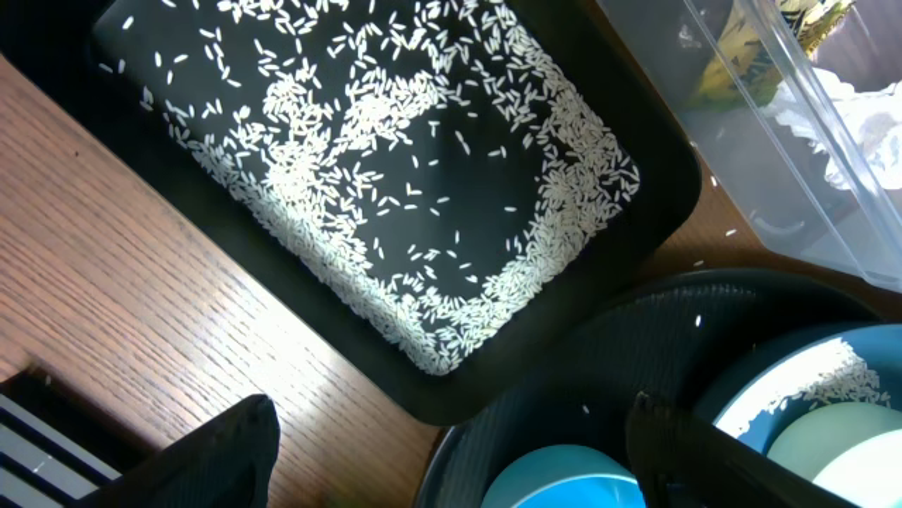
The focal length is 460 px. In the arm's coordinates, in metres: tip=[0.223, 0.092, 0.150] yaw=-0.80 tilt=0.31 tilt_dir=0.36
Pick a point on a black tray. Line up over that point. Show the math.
Black tray: pixel (45, 26)
Going straight down, the gripper lands at: (416, 266)
Gap right in the picture ≈ -0.159 m
Gap up in the picture ≈ 0.110 m
Picture right, in the arm's axes = (cos(yaw), sin(yaw)) = (cos(-0.80), sin(-0.80)) = (0.697, -0.717)
Picture up, in the arm's axes = (-sin(yaw), cos(yaw)) = (0.717, 0.697)
Move = gap right × picture right + gap up × picture up = -0.159 × (0.697, -0.717) + 0.110 × (0.717, 0.697) = (-0.032, 0.191) m
New position = tip + move = (0.223, 0.092) + (-0.032, 0.191) = (0.191, 0.283) m
Distance to move = √((-0.032)² + 0.191²) = 0.194 m
Already lined up (within 0.02 m)? 0.194 ≥ 0.02, so no
